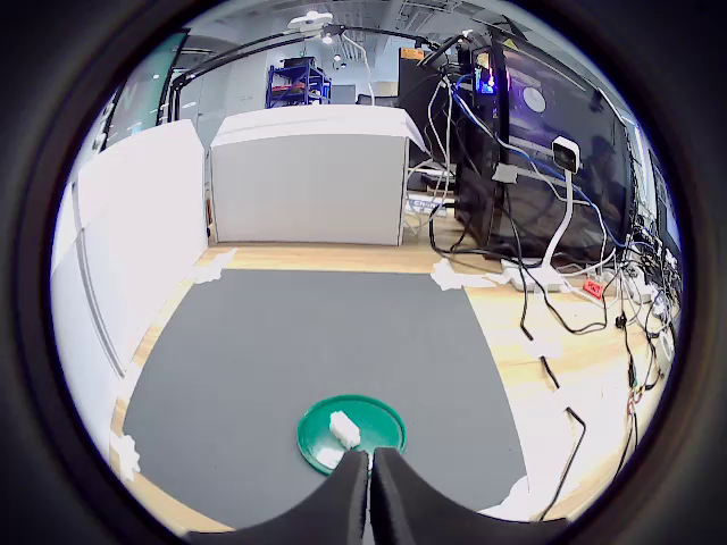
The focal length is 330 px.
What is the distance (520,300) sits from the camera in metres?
0.407

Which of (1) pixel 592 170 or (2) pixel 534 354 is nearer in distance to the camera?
(2) pixel 534 354

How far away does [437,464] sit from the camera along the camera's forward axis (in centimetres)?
20.2

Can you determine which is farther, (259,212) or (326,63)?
(326,63)

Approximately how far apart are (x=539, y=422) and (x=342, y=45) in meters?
5.815

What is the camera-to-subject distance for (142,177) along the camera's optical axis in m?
0.271

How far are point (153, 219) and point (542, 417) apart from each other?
0.517m

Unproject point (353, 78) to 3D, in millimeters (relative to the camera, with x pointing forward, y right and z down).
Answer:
(4448, -230, -3559)

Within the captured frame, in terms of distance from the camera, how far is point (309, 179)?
482mm

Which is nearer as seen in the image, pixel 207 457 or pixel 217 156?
pixel 207 457

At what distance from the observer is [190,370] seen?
0.271 m

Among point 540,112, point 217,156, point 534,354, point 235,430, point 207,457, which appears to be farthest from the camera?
point 217,156

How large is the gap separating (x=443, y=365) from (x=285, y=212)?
14.02 inches

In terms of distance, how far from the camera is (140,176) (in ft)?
0.865

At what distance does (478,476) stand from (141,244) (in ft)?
1.456

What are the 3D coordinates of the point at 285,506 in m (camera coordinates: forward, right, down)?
(0.159, -0.059, 0.165)

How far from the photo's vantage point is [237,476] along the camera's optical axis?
0.580 ft

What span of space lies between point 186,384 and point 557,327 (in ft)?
1.475

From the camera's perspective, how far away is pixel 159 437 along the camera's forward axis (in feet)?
0.597

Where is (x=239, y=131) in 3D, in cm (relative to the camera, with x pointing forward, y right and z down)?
(44.8, -22.1, -26.1)

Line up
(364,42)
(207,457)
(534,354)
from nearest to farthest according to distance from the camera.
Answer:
(207,457) < (534,354) < (364,42)

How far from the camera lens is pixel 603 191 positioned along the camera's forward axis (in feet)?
1.365

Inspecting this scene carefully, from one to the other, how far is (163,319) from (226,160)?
286mm
